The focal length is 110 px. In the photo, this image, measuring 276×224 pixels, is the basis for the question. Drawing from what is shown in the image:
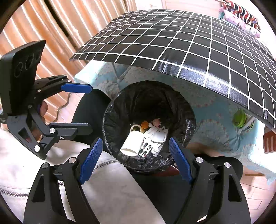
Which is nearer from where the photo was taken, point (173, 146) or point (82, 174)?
point (82, 174)

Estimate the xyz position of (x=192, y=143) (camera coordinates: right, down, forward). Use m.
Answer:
(0.221, 0.123, 0.377)

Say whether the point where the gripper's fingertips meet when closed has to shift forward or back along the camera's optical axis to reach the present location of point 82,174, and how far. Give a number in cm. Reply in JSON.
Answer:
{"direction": "back", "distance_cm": 6.8}

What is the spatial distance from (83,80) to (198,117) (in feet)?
2.45

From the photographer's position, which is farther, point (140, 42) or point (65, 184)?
point (140, 42)

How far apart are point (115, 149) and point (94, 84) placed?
484 mm

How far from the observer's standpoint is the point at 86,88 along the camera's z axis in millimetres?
172

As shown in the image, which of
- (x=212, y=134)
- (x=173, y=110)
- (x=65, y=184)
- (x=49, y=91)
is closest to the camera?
(x=65, y=184)

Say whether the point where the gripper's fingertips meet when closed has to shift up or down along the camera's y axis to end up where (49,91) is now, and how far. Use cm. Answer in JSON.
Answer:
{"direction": "up", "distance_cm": 7.1}

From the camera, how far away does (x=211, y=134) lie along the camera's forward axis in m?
0.34

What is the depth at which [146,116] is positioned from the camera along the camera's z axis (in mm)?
418

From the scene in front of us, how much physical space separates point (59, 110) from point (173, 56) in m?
1.60

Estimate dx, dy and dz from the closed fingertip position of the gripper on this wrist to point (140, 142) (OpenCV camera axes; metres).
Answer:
(0.009, 0.062, 0.209)

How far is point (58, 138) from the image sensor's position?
3.55 inches

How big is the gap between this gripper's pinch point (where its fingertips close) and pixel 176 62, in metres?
0.15

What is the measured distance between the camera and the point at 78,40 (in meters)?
0.97

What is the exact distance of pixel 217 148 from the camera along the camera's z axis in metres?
0.33

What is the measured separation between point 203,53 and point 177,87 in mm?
272

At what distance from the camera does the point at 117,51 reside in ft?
0.76

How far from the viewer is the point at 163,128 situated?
0.39 metres

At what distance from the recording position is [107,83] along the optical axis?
23.05 inches

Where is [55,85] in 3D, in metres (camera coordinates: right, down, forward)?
(-0.136, -0.045, 0.134)

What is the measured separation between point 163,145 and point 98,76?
0.57m

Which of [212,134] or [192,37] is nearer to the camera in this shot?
[192,37]

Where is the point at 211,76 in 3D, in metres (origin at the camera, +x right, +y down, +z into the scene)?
(0.127, -0.062, 0.142)

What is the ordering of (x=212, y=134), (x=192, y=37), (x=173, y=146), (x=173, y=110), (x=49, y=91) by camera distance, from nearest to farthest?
(x=173, y=146) → (x=49, y=91) → (x=192, y=37) → (x=173, y=110) → (x=212, y=134)

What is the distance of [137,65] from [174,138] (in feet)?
0.50
